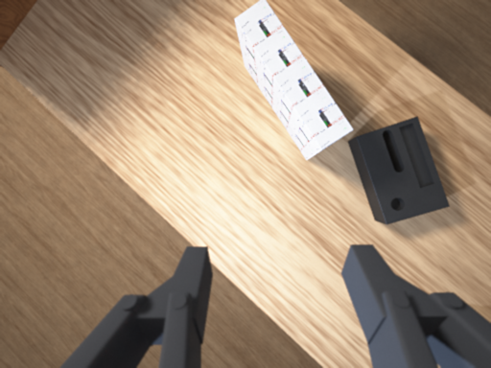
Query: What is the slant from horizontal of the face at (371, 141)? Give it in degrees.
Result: 0°
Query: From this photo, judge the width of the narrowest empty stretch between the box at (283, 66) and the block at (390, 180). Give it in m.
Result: 0.037 m
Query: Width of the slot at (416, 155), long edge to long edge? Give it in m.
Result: 0.024 m
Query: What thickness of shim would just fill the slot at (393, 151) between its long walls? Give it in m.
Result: 0.017 m
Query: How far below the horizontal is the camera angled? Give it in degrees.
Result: 84°
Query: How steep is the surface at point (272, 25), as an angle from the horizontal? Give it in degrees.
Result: 0°
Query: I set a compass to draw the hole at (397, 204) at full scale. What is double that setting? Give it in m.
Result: 0.023 m
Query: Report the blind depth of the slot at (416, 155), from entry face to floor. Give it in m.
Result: 0.007 m
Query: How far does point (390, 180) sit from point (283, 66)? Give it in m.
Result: 0.270 m
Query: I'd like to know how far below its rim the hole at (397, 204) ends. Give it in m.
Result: 0.014 m
